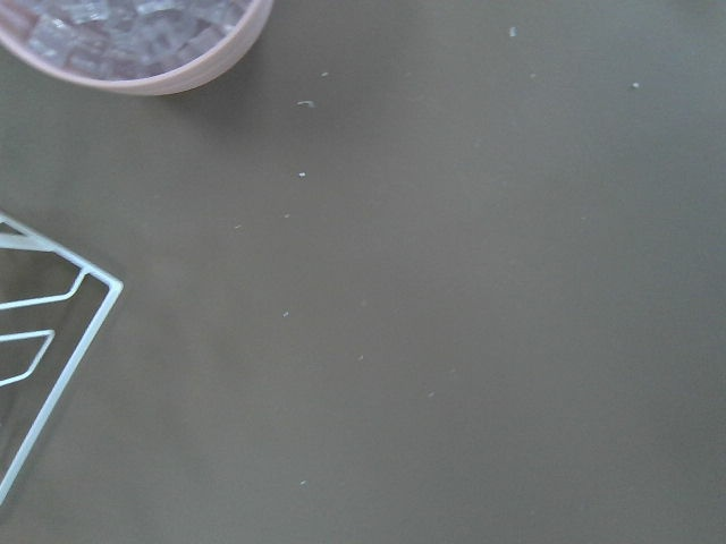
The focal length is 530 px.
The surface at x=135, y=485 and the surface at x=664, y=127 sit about 490 millimeters from each other.
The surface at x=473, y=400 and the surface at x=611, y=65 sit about 276 millimeters from each other.
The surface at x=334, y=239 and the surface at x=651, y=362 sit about 259 millimeters from each other.
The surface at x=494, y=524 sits 403 millimeters from the camera.
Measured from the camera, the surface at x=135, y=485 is 410 millimeters away.
